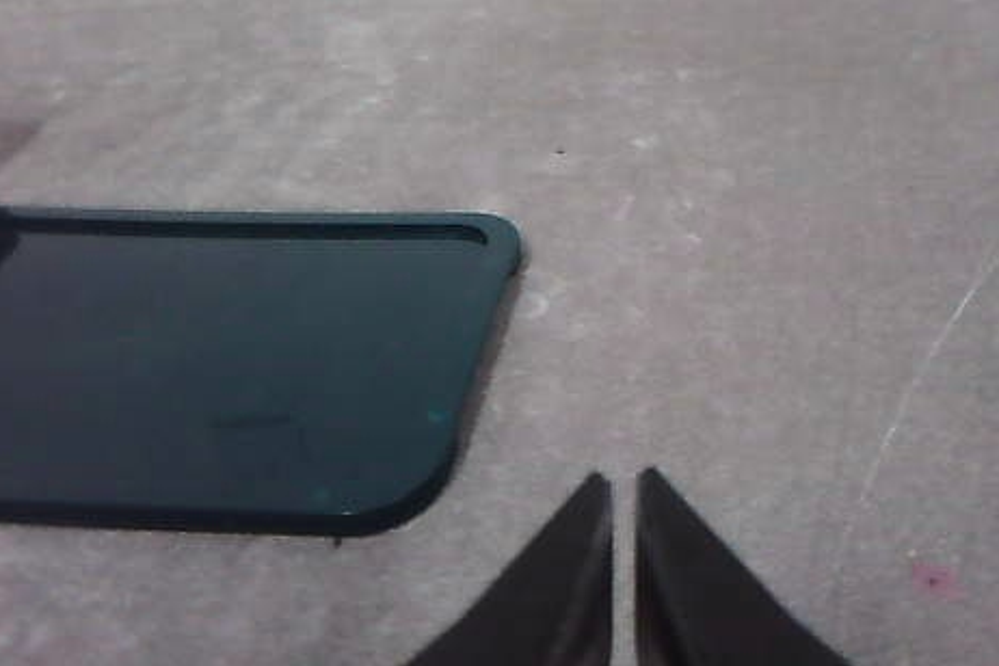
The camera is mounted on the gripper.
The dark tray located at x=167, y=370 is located 258 mm from the end effector's fingertips.
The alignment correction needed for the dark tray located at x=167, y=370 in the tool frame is 153 mm left and 79 mm down.
